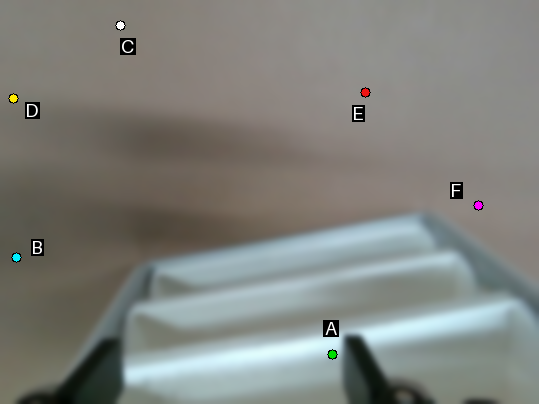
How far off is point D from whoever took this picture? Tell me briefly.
Looking through the camera, point D is about 30.3cm away.

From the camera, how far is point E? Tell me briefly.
Point E lies at roughly 31.5cm from the camera.

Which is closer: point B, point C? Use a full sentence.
Comparing how far point B and point C are from the camera, the nearer is point C.

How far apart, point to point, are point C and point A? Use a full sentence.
The estimated distance from point A to point C is 28.5cm.

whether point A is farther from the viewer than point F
no

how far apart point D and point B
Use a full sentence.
The distance of point D from point B is about 15.1cm.

